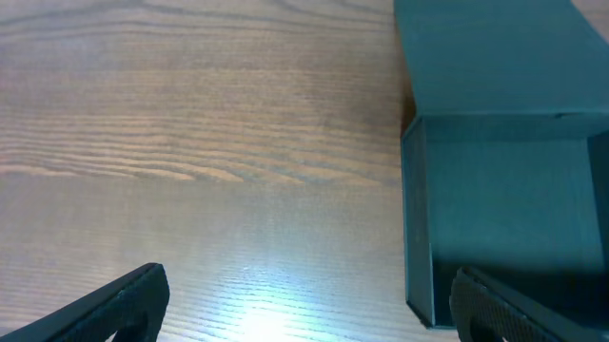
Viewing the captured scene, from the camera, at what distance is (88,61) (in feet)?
1.38

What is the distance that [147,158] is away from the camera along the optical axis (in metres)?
0.39

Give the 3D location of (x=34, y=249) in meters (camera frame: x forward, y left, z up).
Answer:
(0.383, 0.341, -0.098)

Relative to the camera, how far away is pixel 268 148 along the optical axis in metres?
0.37

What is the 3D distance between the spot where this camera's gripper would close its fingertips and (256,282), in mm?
273

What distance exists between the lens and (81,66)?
41.9 cm

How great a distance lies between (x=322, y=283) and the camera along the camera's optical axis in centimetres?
33.8

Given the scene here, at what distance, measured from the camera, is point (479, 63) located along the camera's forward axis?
1.008 feet

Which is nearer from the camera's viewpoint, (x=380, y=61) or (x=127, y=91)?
(x=380, y=61)

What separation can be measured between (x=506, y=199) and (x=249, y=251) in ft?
0.94

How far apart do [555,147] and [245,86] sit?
0.36 meters

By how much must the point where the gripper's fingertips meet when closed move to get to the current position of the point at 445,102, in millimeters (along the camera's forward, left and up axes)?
(184, -127, 97)

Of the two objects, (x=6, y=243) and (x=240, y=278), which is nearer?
(x=240, y=278)

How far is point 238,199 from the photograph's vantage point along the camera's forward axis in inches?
14.34

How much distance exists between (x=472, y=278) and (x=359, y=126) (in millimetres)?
291

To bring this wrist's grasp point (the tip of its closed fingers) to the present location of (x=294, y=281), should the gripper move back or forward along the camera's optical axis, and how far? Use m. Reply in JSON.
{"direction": "forward", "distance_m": 0.247}

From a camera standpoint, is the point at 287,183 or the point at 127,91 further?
the point at 127,91

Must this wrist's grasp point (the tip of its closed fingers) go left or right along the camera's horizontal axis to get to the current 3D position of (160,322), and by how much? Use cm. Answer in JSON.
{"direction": "left", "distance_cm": 4.4}

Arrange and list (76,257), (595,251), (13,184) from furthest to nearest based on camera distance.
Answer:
(13,184)
(76,257)
(595,251)

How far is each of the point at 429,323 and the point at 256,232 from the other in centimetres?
19.8

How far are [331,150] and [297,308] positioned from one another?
0.18m

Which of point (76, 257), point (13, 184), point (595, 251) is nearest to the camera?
point (595, 251)

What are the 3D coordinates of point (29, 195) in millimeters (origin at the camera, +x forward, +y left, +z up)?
(396, 360, -31)

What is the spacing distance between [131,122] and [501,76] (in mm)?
426

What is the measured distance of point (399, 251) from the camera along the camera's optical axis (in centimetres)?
33.5

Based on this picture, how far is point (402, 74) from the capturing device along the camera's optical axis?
0.37m

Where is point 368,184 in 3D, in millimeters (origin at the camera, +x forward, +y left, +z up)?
(350, -70, -15)
